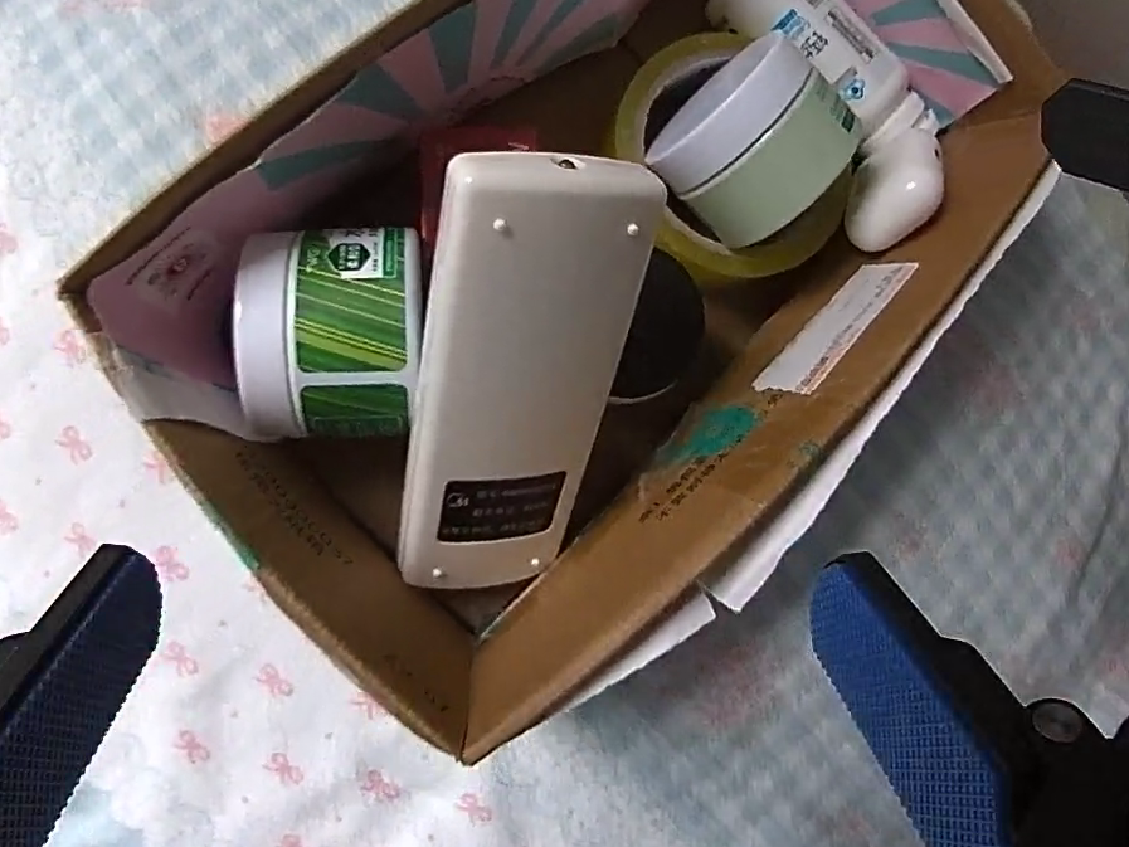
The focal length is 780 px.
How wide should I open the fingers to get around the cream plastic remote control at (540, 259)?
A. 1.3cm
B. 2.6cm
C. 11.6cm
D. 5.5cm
D
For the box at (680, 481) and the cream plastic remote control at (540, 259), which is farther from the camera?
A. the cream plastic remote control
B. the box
B
